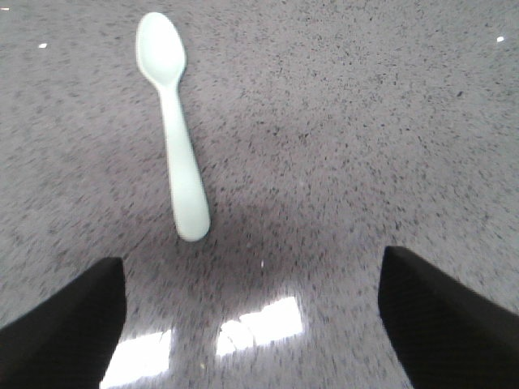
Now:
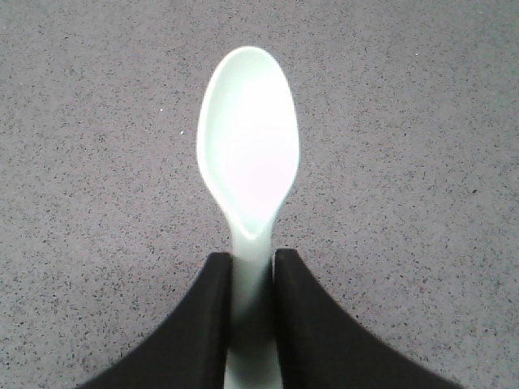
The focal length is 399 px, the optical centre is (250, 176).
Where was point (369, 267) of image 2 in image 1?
[327, 218]
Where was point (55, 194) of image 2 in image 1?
out of view
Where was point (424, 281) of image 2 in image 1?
[396, 226]
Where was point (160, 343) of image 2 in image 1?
on the gripper
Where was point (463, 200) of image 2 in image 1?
[446, 109]
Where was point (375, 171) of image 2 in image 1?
[331, 80]
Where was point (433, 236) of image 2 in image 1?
[408, 164]
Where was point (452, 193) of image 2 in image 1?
[432, 100]
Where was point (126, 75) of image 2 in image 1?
out of view
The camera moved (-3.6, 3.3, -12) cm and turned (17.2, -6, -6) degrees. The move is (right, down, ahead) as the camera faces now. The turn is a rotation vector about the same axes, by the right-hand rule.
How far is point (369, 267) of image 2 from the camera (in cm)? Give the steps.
Same point in image 1: (327, 218)
Lens distortion: small
With the camera's turn undone = (327, 218) rotated by (-17.2, 6, 6) degrees = (368, 362)
Parallax in y = 362 − 267 = 95 px
Pixels from centre = 362 − 176 = 186 px
Depth = (focal length × move down − pixels from centre × move ahead) / parallax = (399 × 3.3 − 186 × (-12)) / 95 = (1316.7 − (-2232)) / 95 = 3548.7 / 95 = 37.4 cm
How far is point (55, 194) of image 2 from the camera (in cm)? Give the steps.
Same point in image 1: out of view, so can't triangulate
Estimated depth ≈ 39.0 cm
